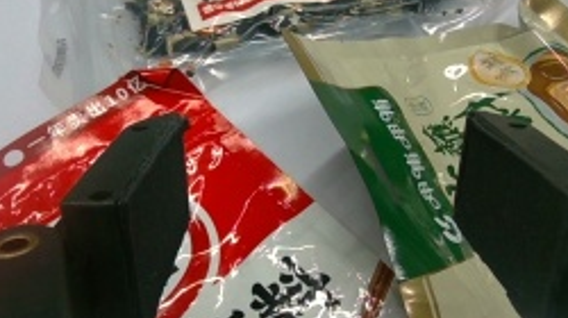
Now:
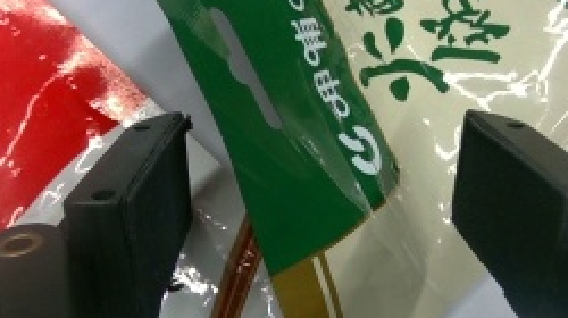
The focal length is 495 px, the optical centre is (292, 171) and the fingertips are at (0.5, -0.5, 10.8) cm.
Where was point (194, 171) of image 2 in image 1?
[341, 243]
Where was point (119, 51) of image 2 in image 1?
[295, 176]
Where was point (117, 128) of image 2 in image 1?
[296, 217]
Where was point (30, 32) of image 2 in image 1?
[247, 164]
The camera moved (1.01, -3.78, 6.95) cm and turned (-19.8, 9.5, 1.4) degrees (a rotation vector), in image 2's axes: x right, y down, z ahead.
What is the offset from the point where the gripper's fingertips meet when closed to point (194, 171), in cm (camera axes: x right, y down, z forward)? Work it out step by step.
Match in image 1: (341, 243)
Lens distortion: small
Corrected for the turn = (341, 243) rotated by (19.8, -9.5, -1.4) degrees = (258, 70)
Disparity in y = 70 - 171 = -101 px
Pixels from centre = 70 - 171 = -101 px
Depth = (focal length * move down - pixels from centre * move ahead) / disparity = (495 * (-3.78) - (-101) * 6.95) / (-101) = (-1871.1 - (-701.95)) / (-101) = -1169.15 / (-101) = 11.6 cm
Right of the camera = (x - centre x) * depth / focal length = (194 - 292) * 11.6 / 495 = -2.3 cm
Down from the camera = (y - centre y) * depth / focal length = (171 - 171) * 11.6 / 495 = 0.0 cm
From the fingertips = (right, down, depth) - fingertips = (-2.3, 0.0, 11.6) - (0.5, -0.5, 10.8) = (-2.8, 0.5, 0.8) cm
Between the fingers? maybe
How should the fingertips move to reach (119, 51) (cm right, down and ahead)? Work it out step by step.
Match in image 1: (295, 176)
Lens distortion: small
Corrected for the turn = (295, 176) rotated by (19.8, -9.5, -1.4) degrees = (207, -2)
Disparity in x = 207 - 119 = 88 px
Pixels from centre = 207 - 292 = -85 px
Depth = (focal length * move right - pixels from centre * move ahead) / disparity = (495 * 1.01 - (-85) * 6.95) / 88 = (499.95 - (-590.75)) / 88 = 1090.7 / 88 = 12.4 cm
Right of the camera = (x - centre x) * depth / focal length = (119 - 292) * 12.4 / 495 = -4.3 cm
Down from the camera = (y - centre y) * depth / focal length = (51 - 171) * 12.4 / 495 = -3.0 cm
From the fingertips = (right, down, depth) - fingertips = (-4.3, -3.0, 12.4) - (0.5, -0.5, 10.8) = (-4.8, -2.5, 1.6) cm
Between the fingers? no
